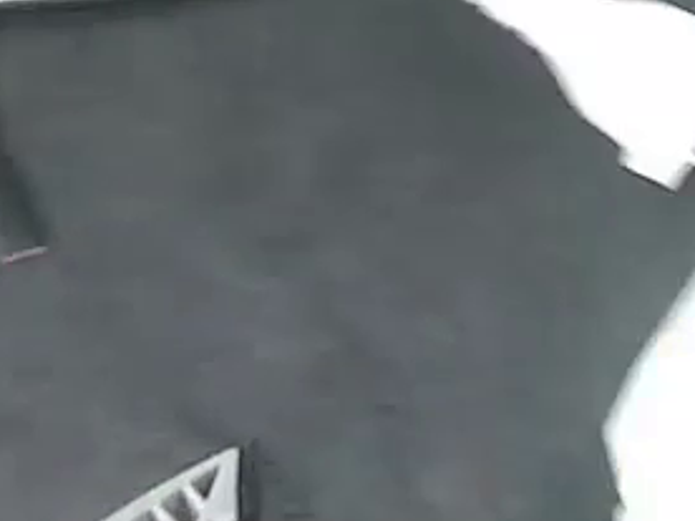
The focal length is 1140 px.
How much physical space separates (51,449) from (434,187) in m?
0.083

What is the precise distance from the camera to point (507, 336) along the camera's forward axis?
0.189m

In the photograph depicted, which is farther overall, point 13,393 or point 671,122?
point 13,393

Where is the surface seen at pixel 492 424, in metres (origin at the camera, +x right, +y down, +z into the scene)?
(0.024, 0.028, 0.193)

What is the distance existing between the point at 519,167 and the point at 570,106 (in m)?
0.012

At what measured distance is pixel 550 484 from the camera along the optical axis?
0.640 feet

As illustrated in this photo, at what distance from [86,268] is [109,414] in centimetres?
2.7

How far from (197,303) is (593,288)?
0.065 metres

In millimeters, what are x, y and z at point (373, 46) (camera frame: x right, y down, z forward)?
(4, -33, 179)

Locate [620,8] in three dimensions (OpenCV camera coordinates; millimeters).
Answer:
(40, -37, 173)

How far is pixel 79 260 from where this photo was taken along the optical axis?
19.2 centimetres

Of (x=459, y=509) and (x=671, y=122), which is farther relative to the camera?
(x=459, y=509)

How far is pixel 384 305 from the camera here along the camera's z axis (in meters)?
0.189

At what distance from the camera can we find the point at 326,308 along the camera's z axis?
0.191 meters

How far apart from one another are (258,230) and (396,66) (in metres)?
0.035

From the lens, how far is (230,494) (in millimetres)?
113

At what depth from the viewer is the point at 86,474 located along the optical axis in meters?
0.203

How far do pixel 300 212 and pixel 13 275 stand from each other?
2.01 inches

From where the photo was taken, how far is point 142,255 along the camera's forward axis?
0.626 feet

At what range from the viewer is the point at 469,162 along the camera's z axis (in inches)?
7.15
